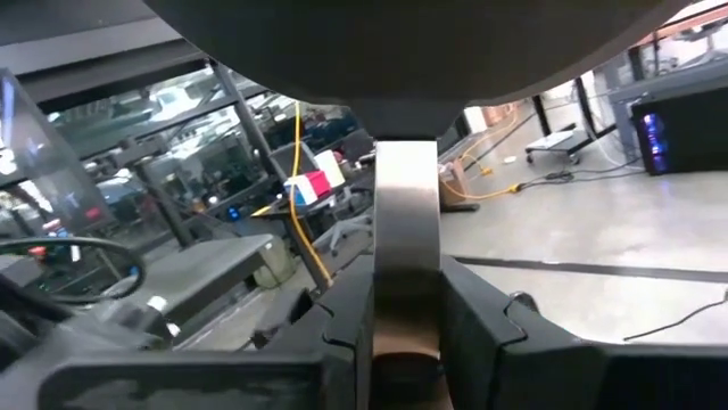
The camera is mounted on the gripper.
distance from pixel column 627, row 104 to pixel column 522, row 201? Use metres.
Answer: Around 0.9 meters
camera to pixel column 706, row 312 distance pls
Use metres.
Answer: Around 1.3 meters
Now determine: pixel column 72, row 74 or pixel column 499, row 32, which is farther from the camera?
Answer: Pixel column 72, row 74
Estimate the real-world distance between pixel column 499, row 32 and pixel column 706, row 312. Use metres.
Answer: Around 1.8 meters
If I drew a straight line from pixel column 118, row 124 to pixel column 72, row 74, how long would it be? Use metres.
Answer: Around 0.5 meters
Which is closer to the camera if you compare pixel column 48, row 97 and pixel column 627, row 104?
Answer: Pixel column 627, row 104
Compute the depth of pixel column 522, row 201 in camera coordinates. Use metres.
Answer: Around 2.9 meters
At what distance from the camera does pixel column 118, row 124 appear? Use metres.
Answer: Around 3.2 meters
